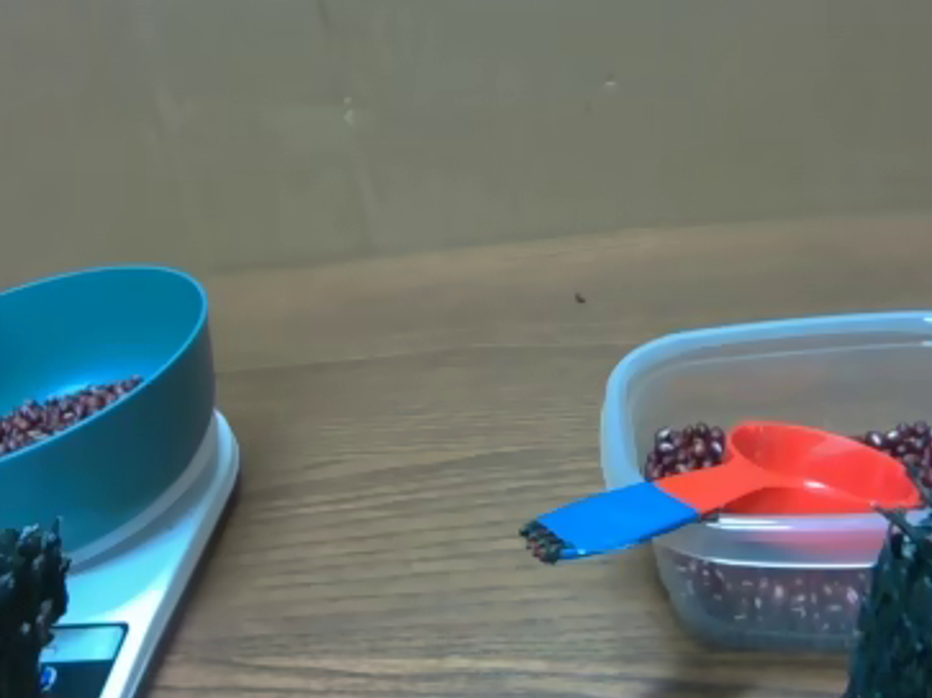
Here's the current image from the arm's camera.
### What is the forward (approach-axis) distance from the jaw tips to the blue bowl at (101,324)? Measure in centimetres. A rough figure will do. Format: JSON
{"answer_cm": 30}

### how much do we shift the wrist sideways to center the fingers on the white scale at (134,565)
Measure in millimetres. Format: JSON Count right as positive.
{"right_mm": -139}

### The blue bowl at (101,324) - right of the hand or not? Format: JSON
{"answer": false}

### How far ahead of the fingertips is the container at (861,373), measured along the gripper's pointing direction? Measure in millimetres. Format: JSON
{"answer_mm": 219}

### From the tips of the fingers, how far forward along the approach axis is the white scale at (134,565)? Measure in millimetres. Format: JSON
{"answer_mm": 187}

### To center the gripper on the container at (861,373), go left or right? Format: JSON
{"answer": "right"}

